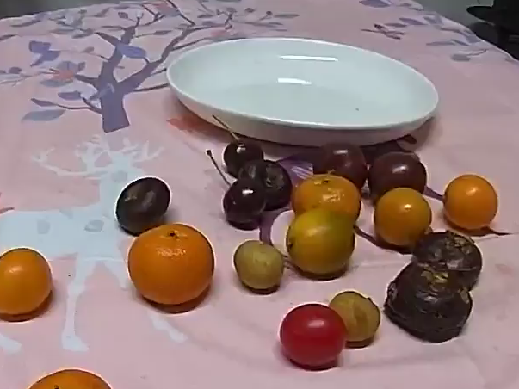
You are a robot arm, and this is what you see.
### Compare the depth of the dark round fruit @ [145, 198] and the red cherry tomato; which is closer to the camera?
red cherry tomato

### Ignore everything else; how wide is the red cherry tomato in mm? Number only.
31

